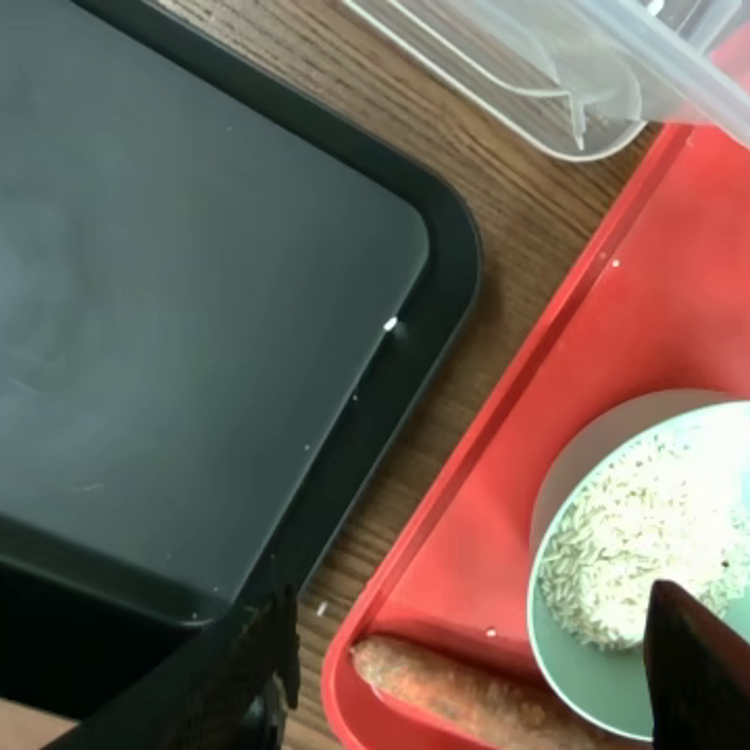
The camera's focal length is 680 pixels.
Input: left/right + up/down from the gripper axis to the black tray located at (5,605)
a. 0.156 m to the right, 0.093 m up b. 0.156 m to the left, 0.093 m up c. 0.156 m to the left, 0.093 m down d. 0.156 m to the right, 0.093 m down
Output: c.
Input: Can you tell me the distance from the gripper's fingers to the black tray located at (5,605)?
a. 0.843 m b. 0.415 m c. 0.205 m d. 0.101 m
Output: c.
